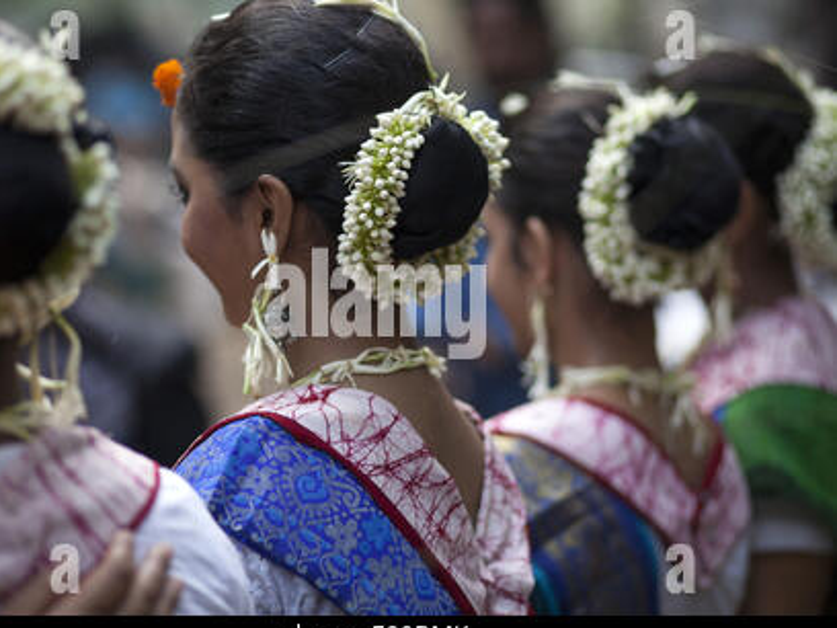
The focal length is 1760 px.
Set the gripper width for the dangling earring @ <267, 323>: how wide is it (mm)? 27 millimetres
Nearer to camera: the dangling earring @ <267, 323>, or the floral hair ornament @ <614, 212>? the dangling earring
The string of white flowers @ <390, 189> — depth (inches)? 43.4 inches
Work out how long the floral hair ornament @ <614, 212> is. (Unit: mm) 177 millimetres
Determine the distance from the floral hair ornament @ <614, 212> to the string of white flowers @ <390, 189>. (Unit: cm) 32.6 centimetres
